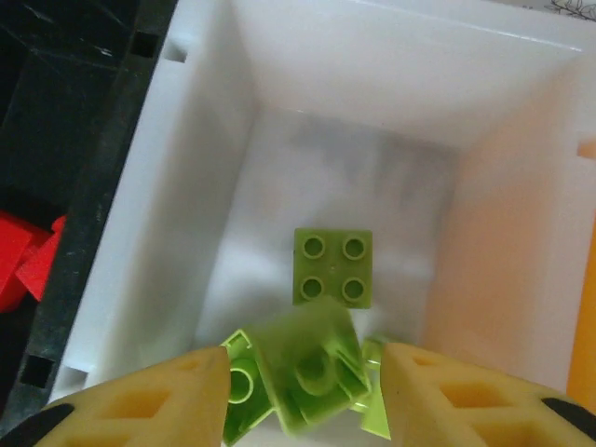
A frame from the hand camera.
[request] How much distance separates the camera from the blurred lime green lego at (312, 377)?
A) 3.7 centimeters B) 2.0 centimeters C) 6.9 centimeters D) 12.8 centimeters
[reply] D)
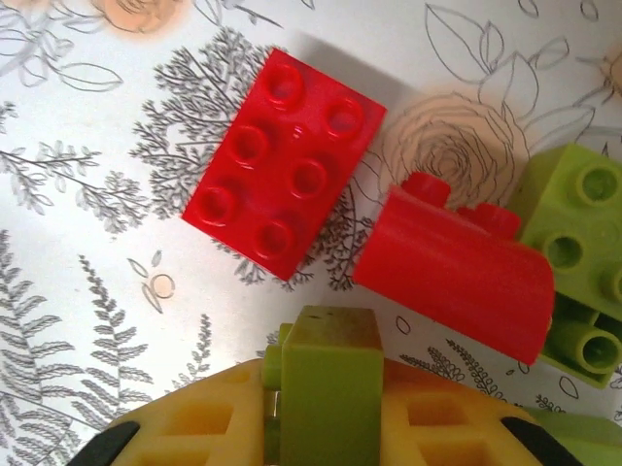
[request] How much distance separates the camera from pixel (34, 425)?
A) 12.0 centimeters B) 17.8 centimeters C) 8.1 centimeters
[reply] A)
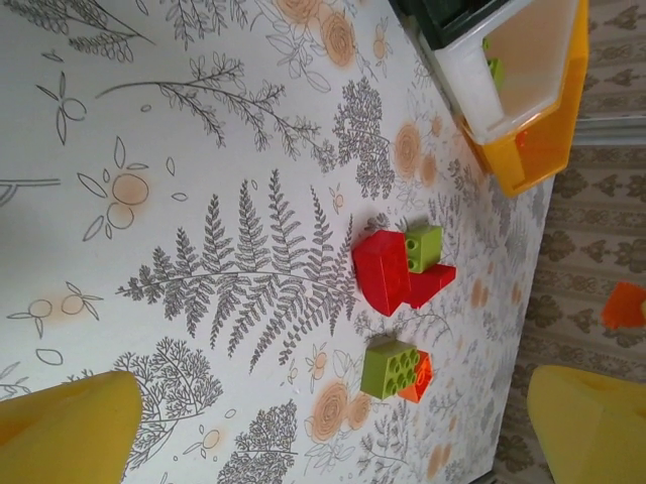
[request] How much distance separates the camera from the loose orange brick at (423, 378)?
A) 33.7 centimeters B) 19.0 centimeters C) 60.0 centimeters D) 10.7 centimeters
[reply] A)
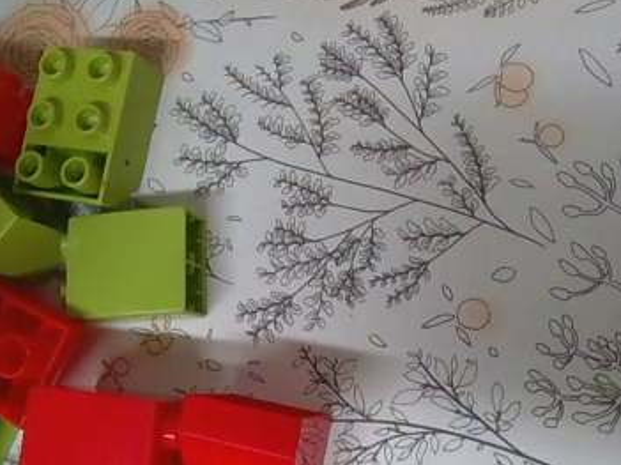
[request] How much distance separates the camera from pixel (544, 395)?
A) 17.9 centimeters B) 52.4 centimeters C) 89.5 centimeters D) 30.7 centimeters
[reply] A)
